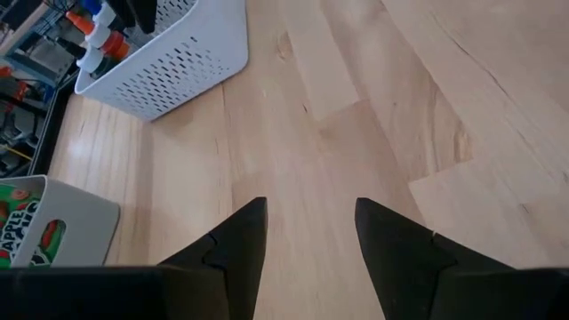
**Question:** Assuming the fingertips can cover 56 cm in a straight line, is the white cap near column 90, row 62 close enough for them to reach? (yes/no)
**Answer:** yes

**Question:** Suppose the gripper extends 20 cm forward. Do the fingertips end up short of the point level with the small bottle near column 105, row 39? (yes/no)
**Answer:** yes

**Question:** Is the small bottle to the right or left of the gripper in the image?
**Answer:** left

